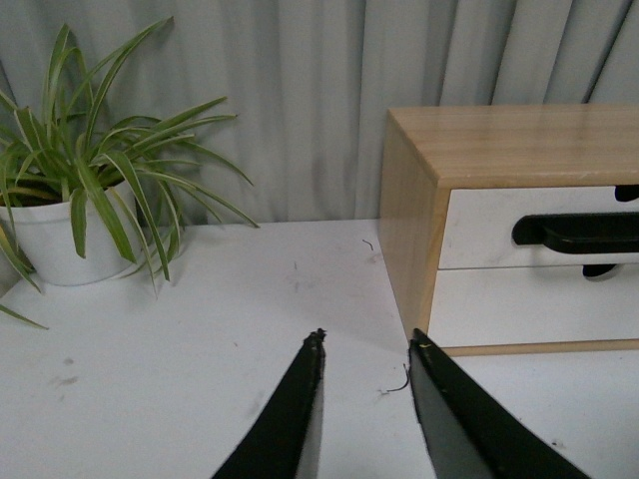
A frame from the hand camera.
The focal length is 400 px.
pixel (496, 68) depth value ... 573 millimetres
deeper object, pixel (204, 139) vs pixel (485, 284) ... pixel (204, 139)
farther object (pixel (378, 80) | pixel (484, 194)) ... pixel (378, 80)
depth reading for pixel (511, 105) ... 547 millimetres
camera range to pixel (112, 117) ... 584 millimetres
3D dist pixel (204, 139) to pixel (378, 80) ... 272 millimetres
